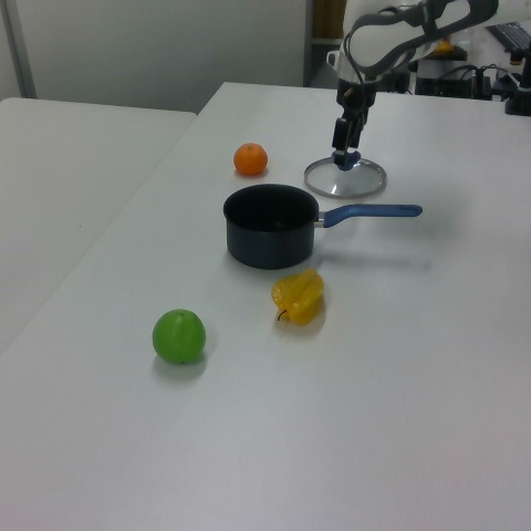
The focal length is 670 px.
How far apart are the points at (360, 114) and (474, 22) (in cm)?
36.2
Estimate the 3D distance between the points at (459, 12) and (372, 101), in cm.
30.7
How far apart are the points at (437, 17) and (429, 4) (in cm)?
2.3
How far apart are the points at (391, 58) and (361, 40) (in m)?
0.058
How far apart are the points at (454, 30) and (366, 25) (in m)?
0.145
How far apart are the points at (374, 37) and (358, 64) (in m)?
0.055
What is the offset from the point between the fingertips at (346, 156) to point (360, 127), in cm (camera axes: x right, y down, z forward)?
2.5, -5.8, -1.1
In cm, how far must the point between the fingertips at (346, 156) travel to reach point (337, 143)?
8.1
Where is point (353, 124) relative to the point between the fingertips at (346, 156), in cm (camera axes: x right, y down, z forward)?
-0.5, -5.1, -7.6
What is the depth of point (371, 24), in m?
1.110
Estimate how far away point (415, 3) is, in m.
1.173
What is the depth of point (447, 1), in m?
1.018
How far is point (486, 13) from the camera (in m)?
0.994
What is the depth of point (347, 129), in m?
1.302
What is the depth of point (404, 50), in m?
1.090
